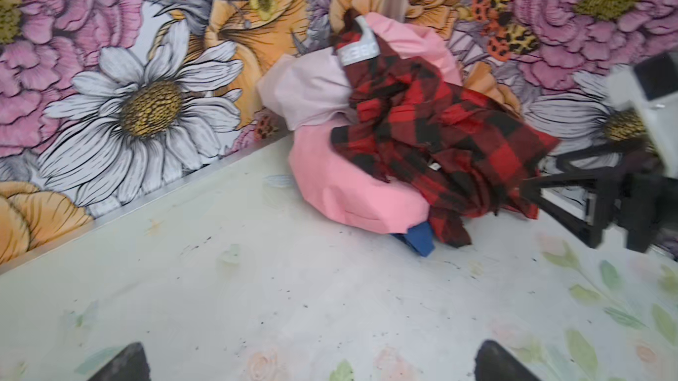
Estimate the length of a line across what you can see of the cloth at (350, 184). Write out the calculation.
Actual span ≈ 22.9 cm
Endpoints: (296, 130), (398, 232)
Span in pixels = sqrt((398 - 296)^2 + (232 - 130)^2) = 144 px
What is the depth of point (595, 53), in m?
0.550
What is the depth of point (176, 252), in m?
0.488
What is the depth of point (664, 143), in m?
0.262
